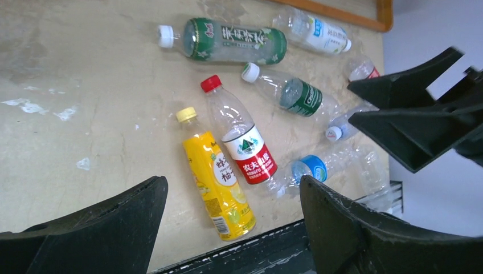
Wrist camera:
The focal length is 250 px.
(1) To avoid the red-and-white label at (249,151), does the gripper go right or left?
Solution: left
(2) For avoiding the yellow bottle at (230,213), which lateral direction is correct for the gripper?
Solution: right
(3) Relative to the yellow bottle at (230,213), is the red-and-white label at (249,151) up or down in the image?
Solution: up
